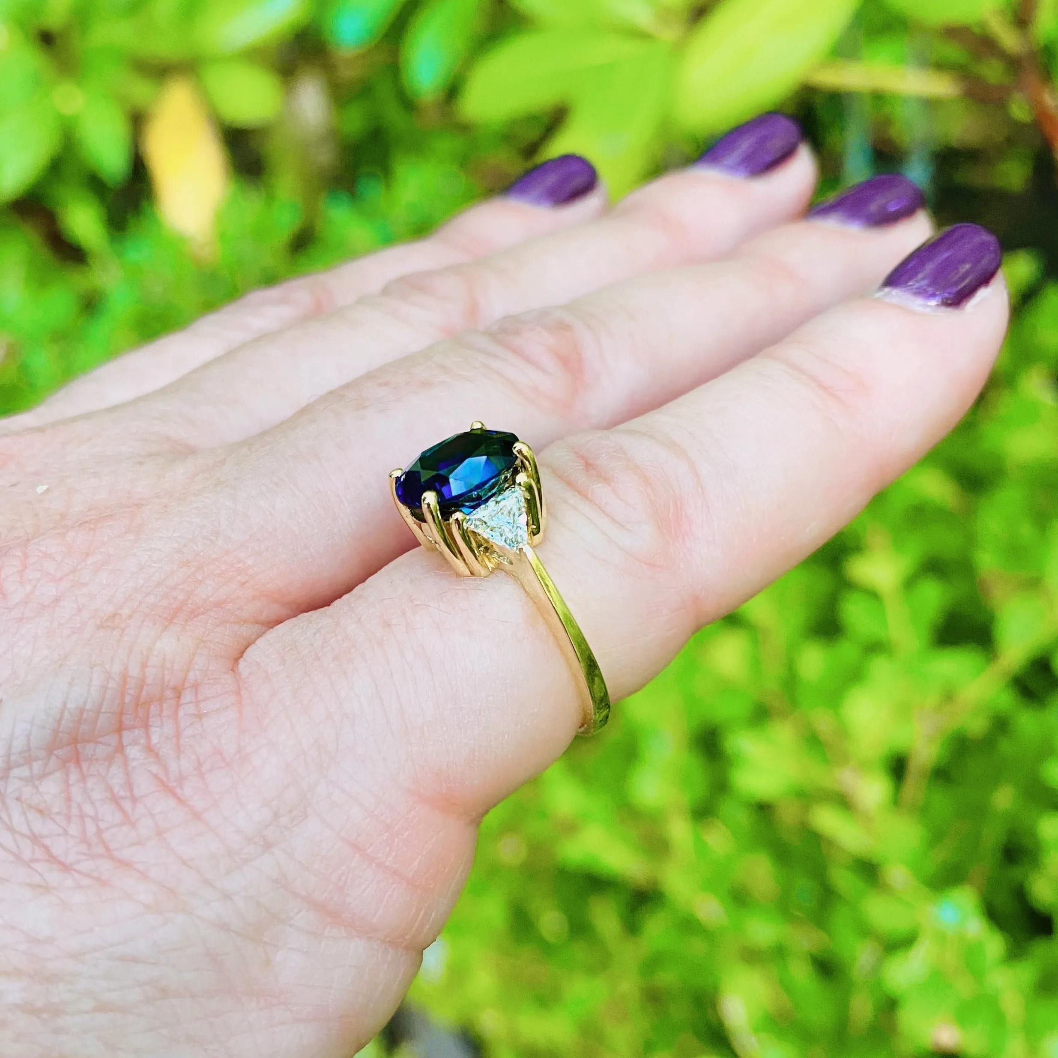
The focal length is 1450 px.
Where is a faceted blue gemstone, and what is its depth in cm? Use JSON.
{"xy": [459, 471], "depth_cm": 9.9}
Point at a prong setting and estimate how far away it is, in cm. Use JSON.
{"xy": [469, 536], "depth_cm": 10.0}
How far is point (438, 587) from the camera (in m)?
0.101
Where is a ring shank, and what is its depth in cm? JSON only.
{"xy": [563, 635], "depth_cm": 9.9}
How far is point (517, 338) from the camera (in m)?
0.122
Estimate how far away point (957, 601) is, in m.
0.140
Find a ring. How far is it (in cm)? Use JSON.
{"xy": [495, 532], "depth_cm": 10.1}
